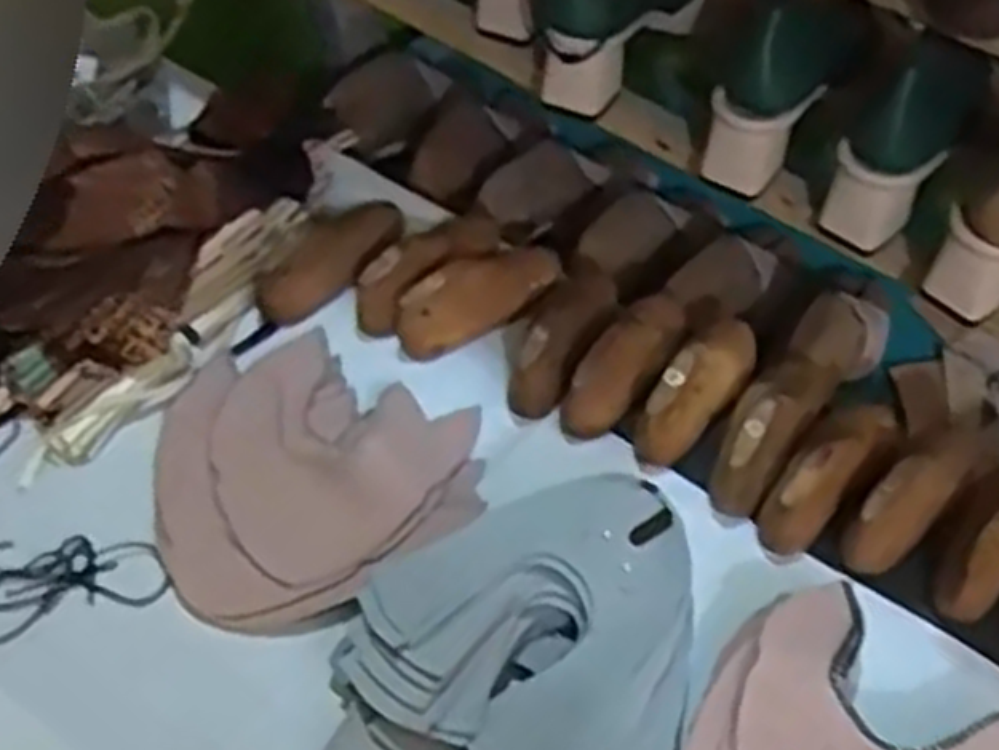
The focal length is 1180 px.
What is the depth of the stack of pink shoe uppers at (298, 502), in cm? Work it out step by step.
Opposite edges: (153, 506), (485, 506)
Real span ≈ 21.9 cm
Span in the image = 485 - 153 = 332 px
Depth = focal length · real span / span in the image = 1180 · 21.9 / 332 = 77.8 cm
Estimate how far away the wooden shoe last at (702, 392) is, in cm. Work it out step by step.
Opposite edges: (750, 325), (636, 456)
Real span ≈ 12.1 cm
Span in the image = √((750 - 636)² + (456 - 325)²) = 174 px
Depth = focal length · real span / span in the image = 1180 · 12.1 / 174 = 82.1 cm
